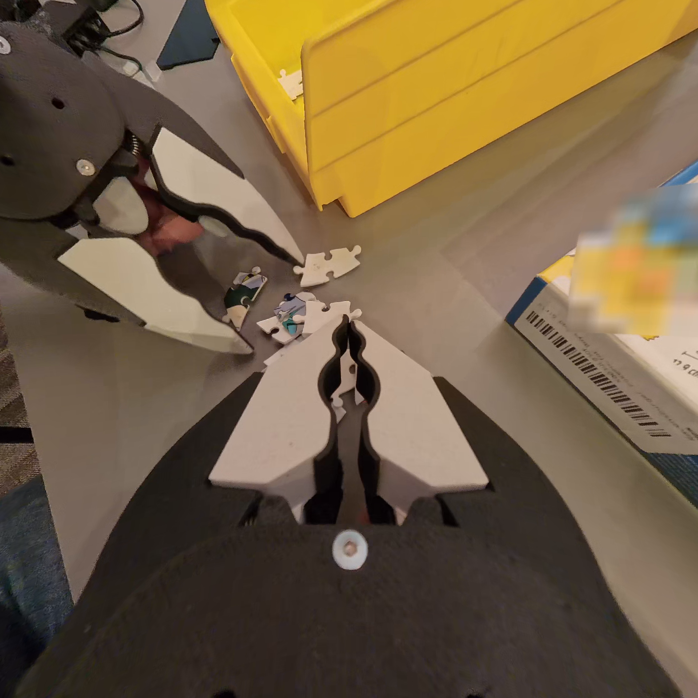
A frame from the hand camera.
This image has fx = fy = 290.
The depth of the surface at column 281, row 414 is 8 centimeters.
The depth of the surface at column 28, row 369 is 22 centimeters.
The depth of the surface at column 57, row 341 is 22 centimeters.
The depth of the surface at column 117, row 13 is 39 centimeters.
